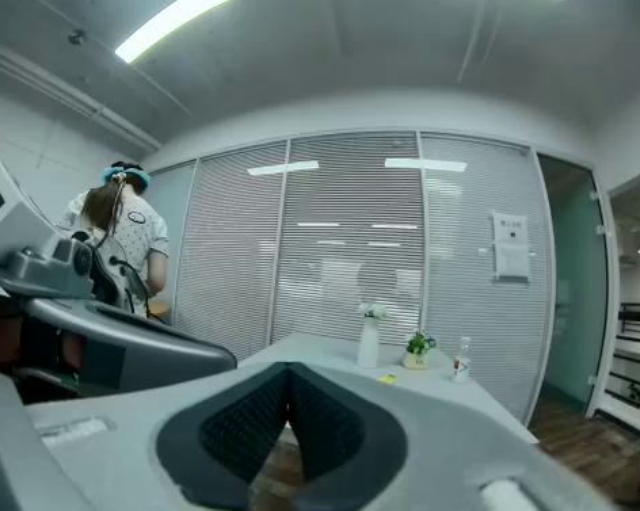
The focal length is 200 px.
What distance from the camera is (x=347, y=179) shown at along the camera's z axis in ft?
5.402

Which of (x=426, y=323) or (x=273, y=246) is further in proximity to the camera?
(x=273, y=246)

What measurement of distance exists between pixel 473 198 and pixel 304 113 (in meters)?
1.722

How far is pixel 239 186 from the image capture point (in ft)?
6.057

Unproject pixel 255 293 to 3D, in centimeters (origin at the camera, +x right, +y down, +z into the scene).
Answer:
(-54.0, 32.4, 165.1)

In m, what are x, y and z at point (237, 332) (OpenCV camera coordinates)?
(-0.707, 0.684, 1.630)

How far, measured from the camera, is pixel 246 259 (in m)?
1.714

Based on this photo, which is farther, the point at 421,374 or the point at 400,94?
the point at 400,94

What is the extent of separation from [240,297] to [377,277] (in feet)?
3.759

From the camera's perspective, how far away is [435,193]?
1496 mm

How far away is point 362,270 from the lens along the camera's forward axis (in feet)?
4.985

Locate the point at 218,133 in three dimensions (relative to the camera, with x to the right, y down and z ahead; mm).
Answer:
(-1151, -1452, 2008)

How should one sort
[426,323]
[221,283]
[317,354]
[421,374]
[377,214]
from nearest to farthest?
1. [421,374]
2. [317,354]
3. [426,323]
4. [377,214]
5. [221,283]

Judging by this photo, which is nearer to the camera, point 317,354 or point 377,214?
point 317,354

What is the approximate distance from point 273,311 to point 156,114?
3.372m

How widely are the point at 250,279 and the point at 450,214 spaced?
5.588 ft

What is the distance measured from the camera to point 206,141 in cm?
203.0

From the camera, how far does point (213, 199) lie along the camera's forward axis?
6.190ft

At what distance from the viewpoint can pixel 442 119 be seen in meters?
1.546

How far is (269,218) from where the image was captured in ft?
5.669

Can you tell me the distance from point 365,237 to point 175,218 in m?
2.042

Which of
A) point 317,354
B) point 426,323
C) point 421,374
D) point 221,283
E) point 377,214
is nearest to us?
point 421,374

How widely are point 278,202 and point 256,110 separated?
123.5 cm
